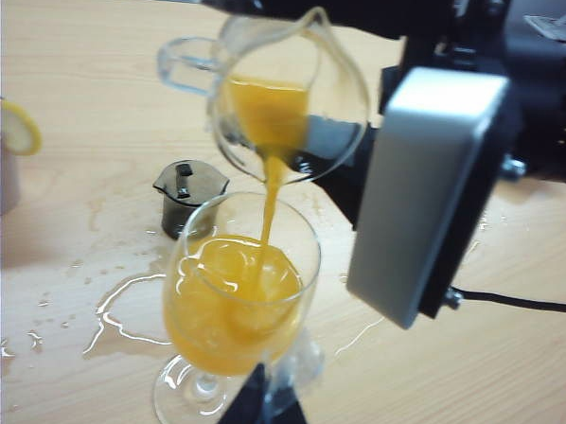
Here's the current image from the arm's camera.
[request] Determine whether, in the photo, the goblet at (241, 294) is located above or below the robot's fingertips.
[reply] In the photo, the goblet at (241, 294) is above the robot's fingertips.
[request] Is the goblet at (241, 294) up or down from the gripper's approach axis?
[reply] The gripper should go down.
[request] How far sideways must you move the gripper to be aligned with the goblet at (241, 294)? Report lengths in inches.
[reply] 1.1 inches left, roughly.
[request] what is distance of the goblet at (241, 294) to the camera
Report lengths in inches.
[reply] Roughly 8.9 inches from the viewpoint.
